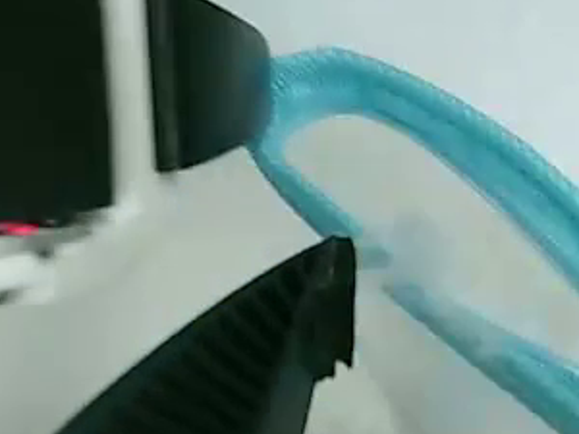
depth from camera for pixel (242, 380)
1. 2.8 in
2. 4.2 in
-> 2
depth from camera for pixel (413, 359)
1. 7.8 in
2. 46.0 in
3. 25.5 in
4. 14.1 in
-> 4
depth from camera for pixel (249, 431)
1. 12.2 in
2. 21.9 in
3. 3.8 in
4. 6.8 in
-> 3
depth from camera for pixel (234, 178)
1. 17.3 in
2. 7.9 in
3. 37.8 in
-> 1
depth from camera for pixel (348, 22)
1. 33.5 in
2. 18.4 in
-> 2
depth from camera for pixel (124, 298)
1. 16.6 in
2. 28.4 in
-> 1
